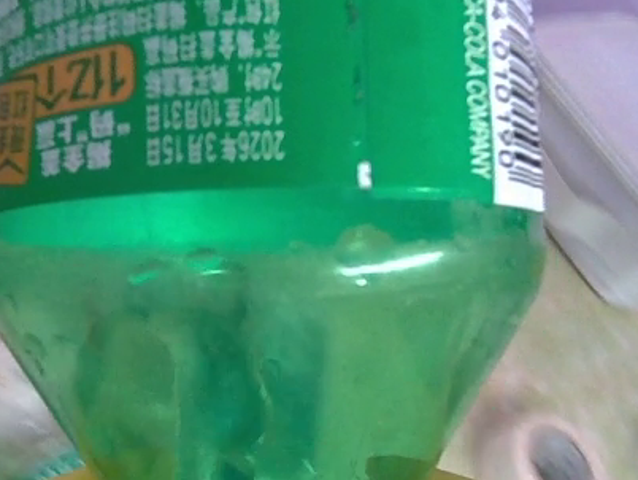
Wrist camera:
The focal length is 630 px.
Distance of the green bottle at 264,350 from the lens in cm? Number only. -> 5.7
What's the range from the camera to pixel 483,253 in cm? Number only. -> 6.3
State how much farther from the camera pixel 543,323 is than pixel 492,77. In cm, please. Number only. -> 43.1
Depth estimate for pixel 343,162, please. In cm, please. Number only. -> 5.7
